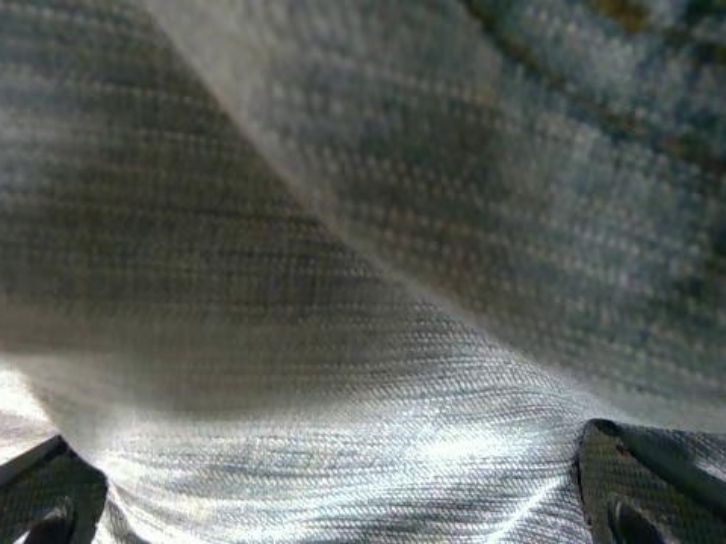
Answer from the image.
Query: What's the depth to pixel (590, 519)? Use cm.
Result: 9.2 cm
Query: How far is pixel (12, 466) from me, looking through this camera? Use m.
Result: 0.072 m
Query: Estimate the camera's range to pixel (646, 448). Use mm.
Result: 80 mm
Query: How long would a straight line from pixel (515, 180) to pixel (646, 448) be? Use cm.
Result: 5.0 cm
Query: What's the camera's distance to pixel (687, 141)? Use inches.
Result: 2.5 in
